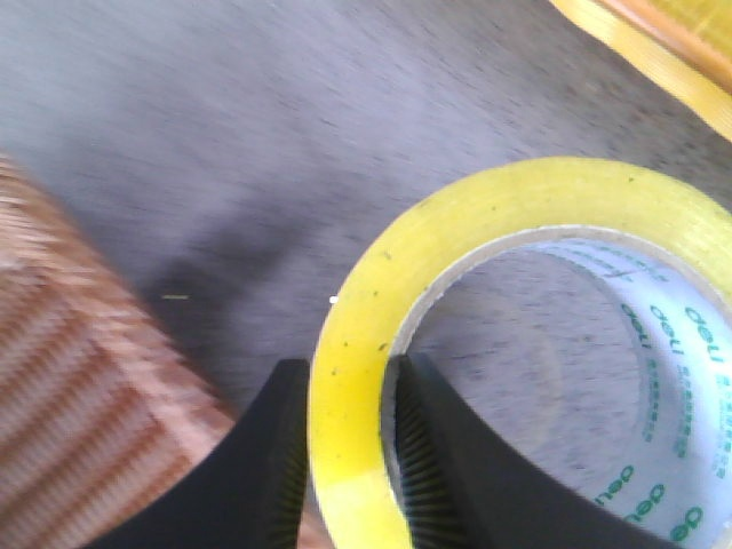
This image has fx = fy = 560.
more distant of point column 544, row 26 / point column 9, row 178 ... point column 544, row 26
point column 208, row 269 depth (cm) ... 30
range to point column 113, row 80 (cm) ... 33
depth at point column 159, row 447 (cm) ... 27
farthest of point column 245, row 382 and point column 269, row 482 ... point column 245, row 382
